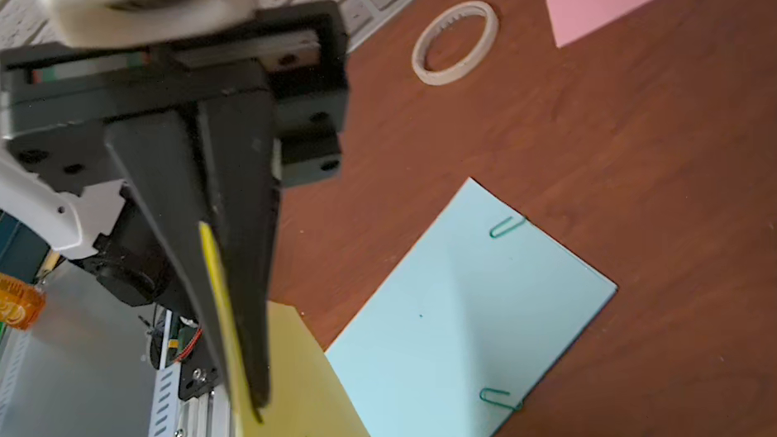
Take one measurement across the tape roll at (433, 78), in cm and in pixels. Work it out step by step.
Actual size ≈ 9.2 cm
Edge pixels: (419, 79), (491, 7)
Size in the image = sqrt((491 - 419)^2 + (79 - 7)^2) = 102 px
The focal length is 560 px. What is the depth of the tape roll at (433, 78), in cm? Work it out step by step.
Depth = focal length * actual size / size in the image = 560 * 9.2 / 102 = 50.5 cm
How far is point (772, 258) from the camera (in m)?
0.284
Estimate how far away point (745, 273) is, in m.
0.288
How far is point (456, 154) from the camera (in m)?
0.464
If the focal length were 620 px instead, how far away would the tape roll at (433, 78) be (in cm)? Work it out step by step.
Depth = focal length * actual size / size in the image = 620 * 9.2 / 102 = 55.9 cm
